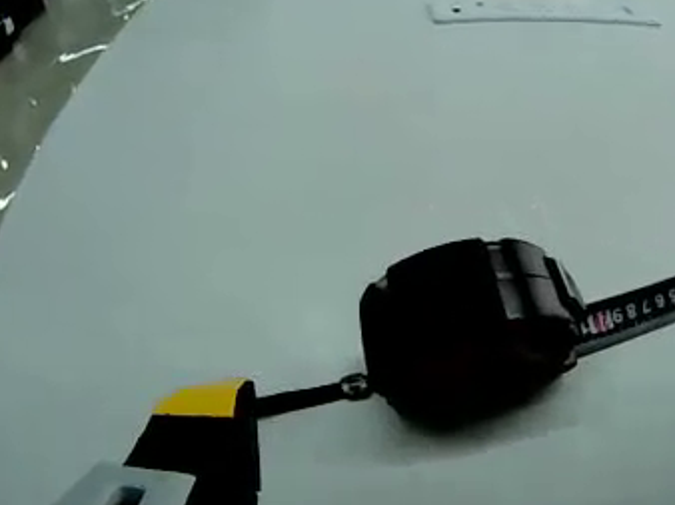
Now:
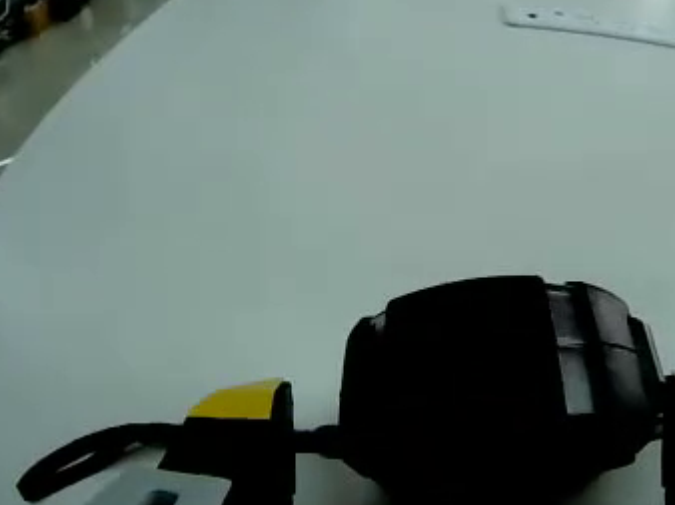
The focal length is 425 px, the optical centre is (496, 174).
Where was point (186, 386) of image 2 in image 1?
[230, 374]
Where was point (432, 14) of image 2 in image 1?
[367, 20]
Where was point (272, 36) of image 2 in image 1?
[227, 61]
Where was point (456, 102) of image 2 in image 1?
[400, 102]
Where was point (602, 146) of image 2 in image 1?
[527, 124]
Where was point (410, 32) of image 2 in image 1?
[350, 41]
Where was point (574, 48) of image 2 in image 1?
[497, 36]
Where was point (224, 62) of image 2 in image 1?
[189, 93]
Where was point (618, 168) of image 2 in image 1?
[543, 141]
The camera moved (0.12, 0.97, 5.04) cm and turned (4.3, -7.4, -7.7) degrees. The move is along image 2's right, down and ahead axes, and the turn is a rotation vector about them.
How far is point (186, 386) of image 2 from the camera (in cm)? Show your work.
Same point in image 1: (230, 374)
Lens distortion: too large to triangulate
Depth by eye: about 11.8 cm
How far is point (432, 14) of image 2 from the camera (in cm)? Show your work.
Same point in image 1: (367, 20)
Lens distortion: too large to triangulate
Depth by eye: about 36.5 cm
